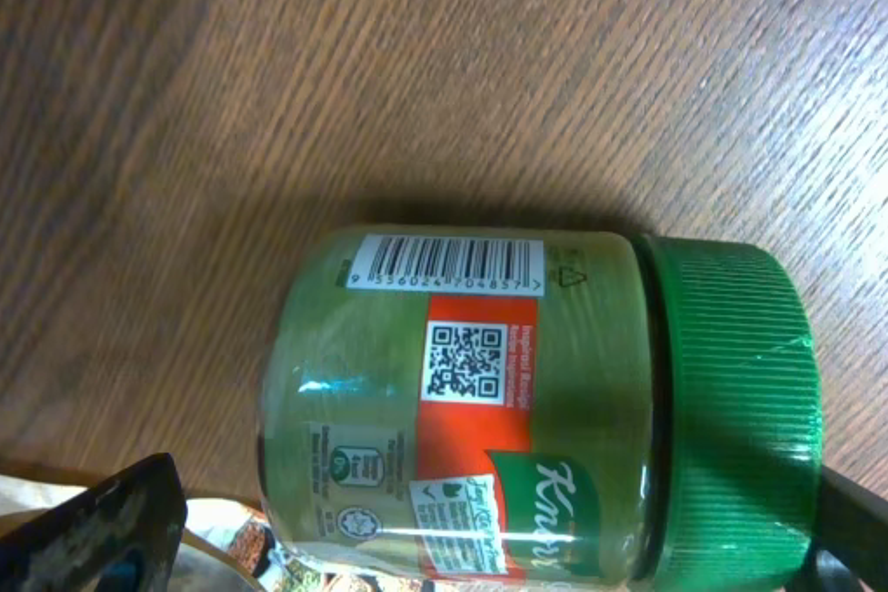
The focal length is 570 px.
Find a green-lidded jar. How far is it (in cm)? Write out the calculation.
Location: (544, 385)
Endpoints: (263, 396), (820, 420)
Apparent size = sqrt((820 - 263)^2 + (420 - 396)^2) = 558 px
Physical size: about 8.5 cm
Depth = focal length * physical size / apparent size = 570 * 8.5 / 558 = 8.7 cm
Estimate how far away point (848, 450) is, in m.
0.152
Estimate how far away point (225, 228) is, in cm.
14.1
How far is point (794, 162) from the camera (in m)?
0.128
